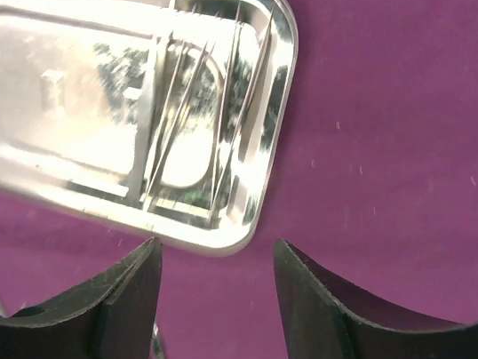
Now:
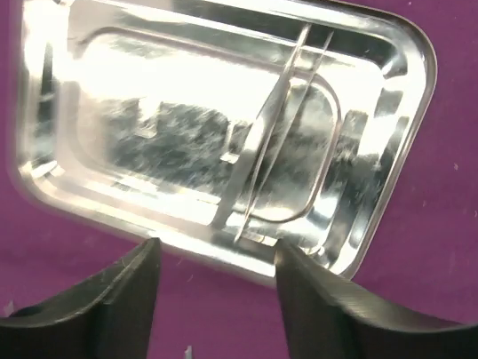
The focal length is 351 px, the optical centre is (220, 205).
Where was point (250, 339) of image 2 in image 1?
[180, 295]
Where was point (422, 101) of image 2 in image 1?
[297, 62]
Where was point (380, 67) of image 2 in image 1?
[253, 29]
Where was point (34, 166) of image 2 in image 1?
out of view
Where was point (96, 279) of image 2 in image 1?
on the gripper
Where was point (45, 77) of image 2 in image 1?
out of view
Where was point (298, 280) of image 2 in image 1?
on the gripper
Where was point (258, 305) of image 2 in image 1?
[180, 265]
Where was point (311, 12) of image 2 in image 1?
out of view
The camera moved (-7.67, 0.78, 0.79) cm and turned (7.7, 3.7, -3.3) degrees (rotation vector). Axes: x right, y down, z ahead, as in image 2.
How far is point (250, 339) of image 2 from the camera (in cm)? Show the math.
In image 1: (180, 295)
Lens distortion: small
Corrected for the turn = (180, 295) rotated by (-7.7, -3.7, 3.3) degrees = (148, 345)
Disparity in x = 148 - 250 = -102 px
Pixels from centre = 148 - 220 = -72 px
Depth = (focal length · move right - pixels from centre · move ahead) / disparity = (351 · (-7.67) - (-72) · 0.79) / (-102) = (-2692.17 - (-56.88)) / (-102) = -2635.29 / (-102) = 25.8 cm
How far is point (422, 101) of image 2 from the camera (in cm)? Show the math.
In image 1: (297, 62)
Lens distortion: small
Corrected for the turn = (297, 62) rotated by (-7.7, -3.7, 3.3) degrees = (277, 120)
Disparity in x = 277 - 422 = -145 px
Pixels from centre = 277 - 220 = 57 px
Depth = (focal length · move right - pixels from centre · move ahead) / disparity = (351 · (-7.67) - 57 · 0.79) / (-145) = (-2692.17 - 45.03) / (-145) = -2737.2 / (-145) = 18.9 cm
